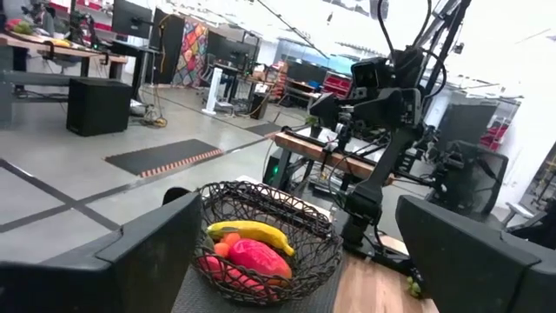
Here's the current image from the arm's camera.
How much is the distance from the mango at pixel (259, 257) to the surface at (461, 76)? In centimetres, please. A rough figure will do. Approximately 539 cm.
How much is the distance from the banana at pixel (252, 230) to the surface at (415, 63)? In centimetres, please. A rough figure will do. Approximately 46 cm.
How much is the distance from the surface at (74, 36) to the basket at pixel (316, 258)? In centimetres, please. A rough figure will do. Approximately 406 cm.
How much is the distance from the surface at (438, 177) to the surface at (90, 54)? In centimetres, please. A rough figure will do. Approximately 341 cm.
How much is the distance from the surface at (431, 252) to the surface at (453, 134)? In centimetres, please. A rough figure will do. Approximately 518 cm.
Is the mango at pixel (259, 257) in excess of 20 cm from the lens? yes
